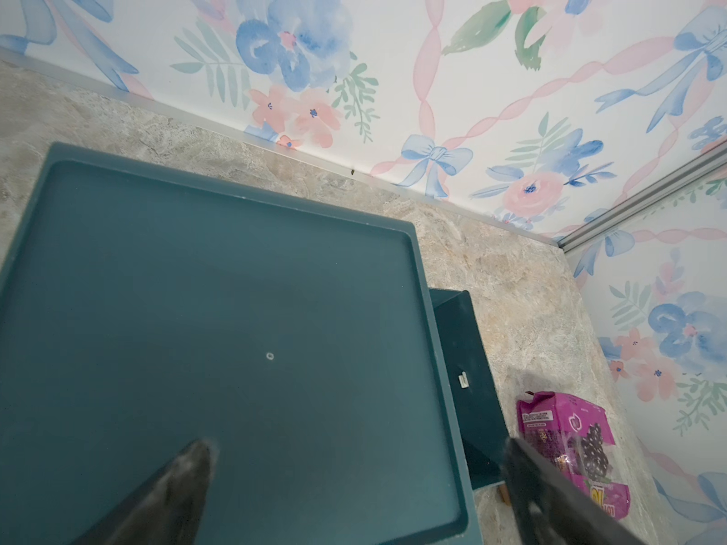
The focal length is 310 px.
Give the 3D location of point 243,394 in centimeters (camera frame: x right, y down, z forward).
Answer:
(-5.1, 4.9, 12.8)

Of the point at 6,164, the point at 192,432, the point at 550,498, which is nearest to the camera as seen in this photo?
the point at 550,498

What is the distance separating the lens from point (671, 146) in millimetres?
596

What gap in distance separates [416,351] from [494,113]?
1.577 ft

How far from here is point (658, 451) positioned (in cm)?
60.7

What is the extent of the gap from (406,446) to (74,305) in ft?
0.500

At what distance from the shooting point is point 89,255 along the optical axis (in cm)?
12.3

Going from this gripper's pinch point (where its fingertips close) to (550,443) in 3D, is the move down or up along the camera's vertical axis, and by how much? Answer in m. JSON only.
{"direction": "down", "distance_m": 0.177}

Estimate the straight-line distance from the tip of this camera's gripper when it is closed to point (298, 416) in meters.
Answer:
0.049

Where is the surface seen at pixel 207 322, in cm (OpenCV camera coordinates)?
(-6.9, 2.1, 13.4)

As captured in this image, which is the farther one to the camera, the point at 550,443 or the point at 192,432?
the point at 550,443

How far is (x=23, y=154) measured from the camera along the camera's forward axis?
0.322 metres

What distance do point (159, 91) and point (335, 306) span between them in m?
0.465

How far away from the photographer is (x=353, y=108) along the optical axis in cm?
48.3

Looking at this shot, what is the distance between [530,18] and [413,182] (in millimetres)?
282

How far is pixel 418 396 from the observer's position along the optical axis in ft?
0.544

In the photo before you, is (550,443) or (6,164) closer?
(6,164)

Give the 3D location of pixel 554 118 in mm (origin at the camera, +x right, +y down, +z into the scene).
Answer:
(326, -246, 529)

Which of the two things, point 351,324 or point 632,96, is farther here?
point 632,96

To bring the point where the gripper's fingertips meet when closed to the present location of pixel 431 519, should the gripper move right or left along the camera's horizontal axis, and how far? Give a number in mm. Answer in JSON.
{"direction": "right", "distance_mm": 33}

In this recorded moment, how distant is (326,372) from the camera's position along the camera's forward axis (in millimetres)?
148

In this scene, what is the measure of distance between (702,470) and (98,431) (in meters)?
0.883

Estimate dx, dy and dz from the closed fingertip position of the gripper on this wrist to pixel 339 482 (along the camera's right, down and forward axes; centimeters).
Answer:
(-0.9, 3.2, 3.5)

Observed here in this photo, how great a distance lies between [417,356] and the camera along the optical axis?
0.580 ft

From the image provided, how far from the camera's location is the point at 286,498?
0.390 feet

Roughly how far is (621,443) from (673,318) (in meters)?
0.264

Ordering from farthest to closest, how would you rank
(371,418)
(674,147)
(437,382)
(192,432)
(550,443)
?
(674,147) > (550,443) > (437,382) > (371,418) > (192,432)
